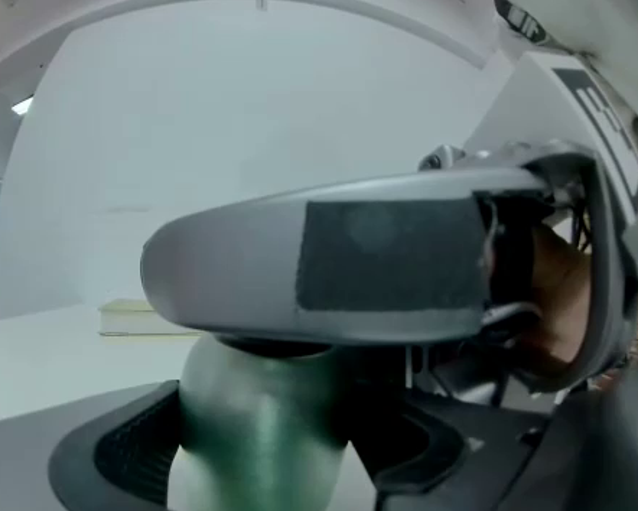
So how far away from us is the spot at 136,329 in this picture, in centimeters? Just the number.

27.5

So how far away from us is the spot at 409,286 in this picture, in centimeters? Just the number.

3.8

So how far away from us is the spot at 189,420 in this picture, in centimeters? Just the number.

6.0

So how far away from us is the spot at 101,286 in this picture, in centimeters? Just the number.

41.9

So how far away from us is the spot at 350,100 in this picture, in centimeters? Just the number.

69.6

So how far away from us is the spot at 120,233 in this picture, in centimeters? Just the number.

45.2

